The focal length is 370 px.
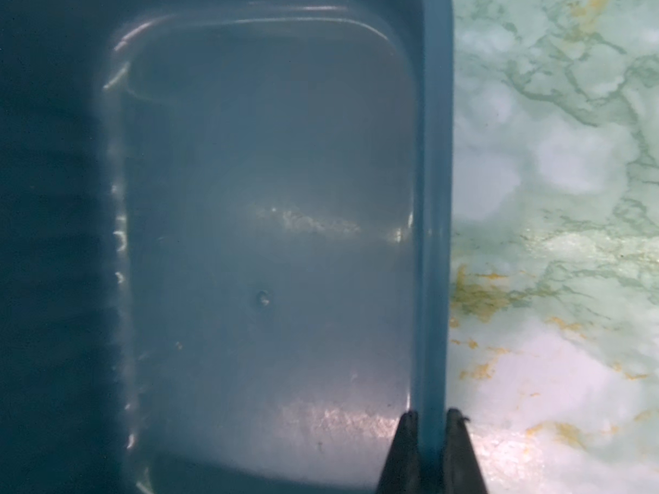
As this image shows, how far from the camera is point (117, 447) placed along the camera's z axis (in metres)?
0.20

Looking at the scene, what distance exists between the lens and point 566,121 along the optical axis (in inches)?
4.30

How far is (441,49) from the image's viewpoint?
6.5 centimetres

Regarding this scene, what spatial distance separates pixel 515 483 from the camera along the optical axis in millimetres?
133

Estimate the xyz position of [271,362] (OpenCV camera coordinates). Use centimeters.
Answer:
(-2.1, 4.5, 16.7)

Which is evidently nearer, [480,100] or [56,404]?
[480,100]

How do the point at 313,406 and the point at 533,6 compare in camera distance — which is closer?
the point at 533,6

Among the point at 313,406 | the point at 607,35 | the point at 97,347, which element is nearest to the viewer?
the point at 607,35

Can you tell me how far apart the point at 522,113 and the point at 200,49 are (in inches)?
5.05

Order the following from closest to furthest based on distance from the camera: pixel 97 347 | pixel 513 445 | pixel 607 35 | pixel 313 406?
pixel 607 35 < pixel 513 445 < pixel 313 406 < pixel 97 347

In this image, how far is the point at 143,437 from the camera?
0.659ft

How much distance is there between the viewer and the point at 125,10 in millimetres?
161

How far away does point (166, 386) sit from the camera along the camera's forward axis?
0.19 metres

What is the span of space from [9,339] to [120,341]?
0.121 feet

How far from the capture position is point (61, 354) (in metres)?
0.18

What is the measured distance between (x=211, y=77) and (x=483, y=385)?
6.17 inches

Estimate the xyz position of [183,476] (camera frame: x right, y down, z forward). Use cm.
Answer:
(-6.2, 9.8, 19.5)

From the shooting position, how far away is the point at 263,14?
0.14m

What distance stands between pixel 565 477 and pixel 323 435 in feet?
0.32

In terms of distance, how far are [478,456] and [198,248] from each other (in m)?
0.14

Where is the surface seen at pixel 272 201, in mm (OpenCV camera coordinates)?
(-21, -18, 157)

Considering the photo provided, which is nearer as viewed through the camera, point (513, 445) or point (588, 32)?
point (588, 32)
